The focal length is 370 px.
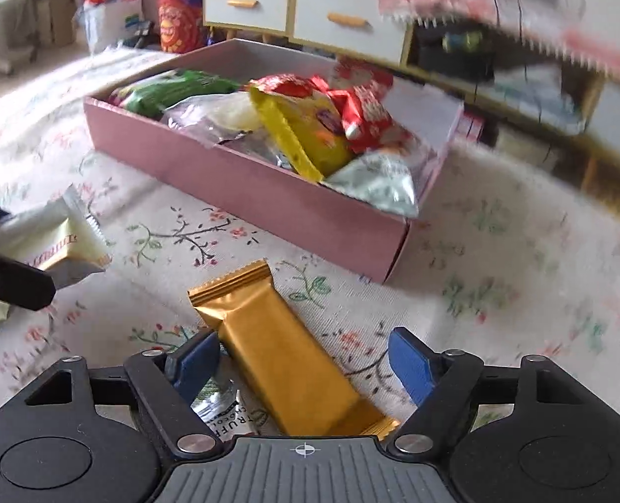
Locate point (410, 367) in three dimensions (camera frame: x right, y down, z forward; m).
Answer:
(0.032, 0.037, 0.111)

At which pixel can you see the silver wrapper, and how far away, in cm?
(226, 405), 13.7 cm

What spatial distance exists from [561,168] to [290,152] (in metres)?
1.05

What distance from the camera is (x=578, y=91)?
75.5 cm

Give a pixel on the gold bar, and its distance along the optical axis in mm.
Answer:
(286, 355), 146 mm

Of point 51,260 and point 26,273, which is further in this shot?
point 51,260

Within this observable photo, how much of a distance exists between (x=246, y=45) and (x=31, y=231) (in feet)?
0.96

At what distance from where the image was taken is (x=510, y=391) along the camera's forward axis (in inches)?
3.05

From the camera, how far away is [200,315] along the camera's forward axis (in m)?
0.16

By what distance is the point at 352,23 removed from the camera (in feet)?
2.93

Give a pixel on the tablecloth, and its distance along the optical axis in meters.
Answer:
(530, 301), 0.192 meters

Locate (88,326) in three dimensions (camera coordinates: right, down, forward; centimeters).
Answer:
(-10.6, 3.6, 15.3)

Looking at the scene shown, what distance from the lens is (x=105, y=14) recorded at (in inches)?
49.74

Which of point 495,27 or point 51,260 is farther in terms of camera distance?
point 495,27

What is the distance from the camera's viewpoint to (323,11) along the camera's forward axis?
921 millimetres

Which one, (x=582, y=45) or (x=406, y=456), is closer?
(x=406, y=456)

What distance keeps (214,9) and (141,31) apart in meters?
0.54

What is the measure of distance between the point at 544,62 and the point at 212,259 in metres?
1.01

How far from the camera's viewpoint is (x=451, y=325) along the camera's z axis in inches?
6.94

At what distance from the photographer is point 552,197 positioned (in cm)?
28.0
